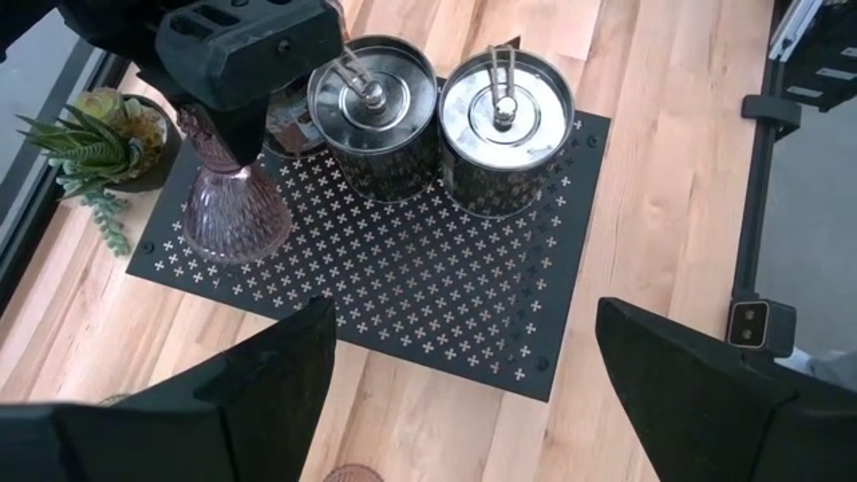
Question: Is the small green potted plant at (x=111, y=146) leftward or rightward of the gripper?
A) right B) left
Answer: B

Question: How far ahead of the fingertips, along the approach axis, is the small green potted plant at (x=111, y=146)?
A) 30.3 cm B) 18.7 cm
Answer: A

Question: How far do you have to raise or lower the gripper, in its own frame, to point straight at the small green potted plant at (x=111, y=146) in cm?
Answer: Up 0.6 cm

